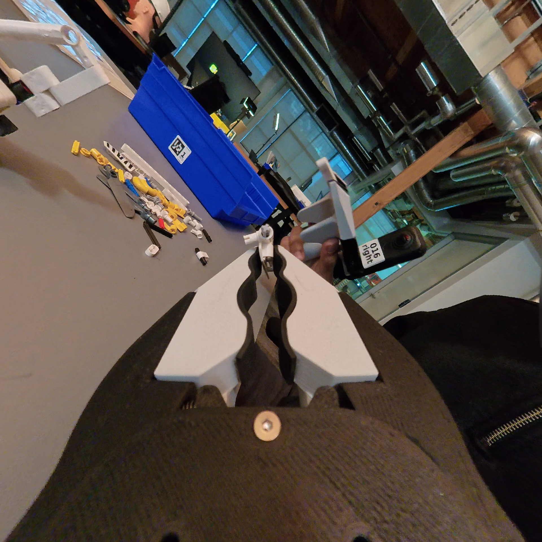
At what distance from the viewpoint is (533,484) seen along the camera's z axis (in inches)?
6.10

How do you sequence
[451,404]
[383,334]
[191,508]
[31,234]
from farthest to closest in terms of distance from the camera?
[451,404] → [31,234] → [383,334] → [191,508]

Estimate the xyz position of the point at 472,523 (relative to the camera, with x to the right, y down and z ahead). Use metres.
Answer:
(0.034, 0.043, 0.038)

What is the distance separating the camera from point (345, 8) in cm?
326.0

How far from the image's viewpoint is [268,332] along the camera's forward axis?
433mm

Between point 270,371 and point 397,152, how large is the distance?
4.406 metres

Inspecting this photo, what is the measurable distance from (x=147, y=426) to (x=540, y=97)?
131.21 inches

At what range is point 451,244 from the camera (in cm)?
338.9

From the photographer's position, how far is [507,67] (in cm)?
217.8

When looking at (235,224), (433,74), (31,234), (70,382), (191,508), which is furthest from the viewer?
(433,74)

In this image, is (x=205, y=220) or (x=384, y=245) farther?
(x=205, y=220)

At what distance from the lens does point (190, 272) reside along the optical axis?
0.769 feet

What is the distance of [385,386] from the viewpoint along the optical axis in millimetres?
62

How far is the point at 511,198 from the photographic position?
2591 mm

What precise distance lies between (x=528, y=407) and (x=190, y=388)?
0.912ft

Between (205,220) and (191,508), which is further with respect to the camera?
(205,220)

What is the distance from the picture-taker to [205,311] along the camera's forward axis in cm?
8.5

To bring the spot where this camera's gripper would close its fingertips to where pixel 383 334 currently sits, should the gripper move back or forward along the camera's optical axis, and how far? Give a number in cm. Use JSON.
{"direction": "back", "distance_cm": 7.6}

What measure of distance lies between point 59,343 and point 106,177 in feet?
0.593

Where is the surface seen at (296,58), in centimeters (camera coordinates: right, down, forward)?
(50.8, -417.4, 447.4)

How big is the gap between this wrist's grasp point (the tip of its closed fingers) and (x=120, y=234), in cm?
13.0

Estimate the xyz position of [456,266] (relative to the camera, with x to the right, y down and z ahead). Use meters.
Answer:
(2.390, -0.057, 2.937)

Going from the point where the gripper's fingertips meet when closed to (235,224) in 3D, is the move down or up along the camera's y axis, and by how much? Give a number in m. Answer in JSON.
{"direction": "up", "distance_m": 0.087}

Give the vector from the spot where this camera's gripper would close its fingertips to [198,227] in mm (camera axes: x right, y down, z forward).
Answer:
(-100, -46, 163)

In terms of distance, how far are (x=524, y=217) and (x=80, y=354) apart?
151.34 inches

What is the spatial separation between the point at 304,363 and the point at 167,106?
48.8 centimetres

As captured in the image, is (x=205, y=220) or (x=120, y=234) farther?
(x=205, y=220)
